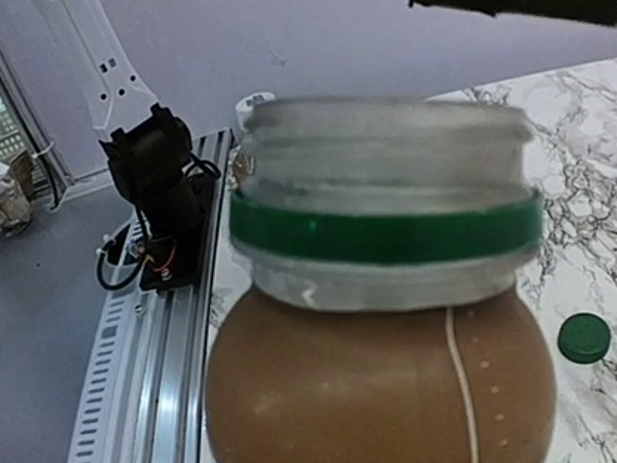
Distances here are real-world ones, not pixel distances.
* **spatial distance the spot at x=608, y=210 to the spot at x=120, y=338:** 48.8 centimeters
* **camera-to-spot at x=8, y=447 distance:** 40.4 centimeters
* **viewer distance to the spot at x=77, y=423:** 40.9 centimeters
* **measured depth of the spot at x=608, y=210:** 42.2 centimeters
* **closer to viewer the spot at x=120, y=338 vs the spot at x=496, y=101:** the spot at x=120, y=338
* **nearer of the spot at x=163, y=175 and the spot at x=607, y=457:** the spot at x=607, y=457
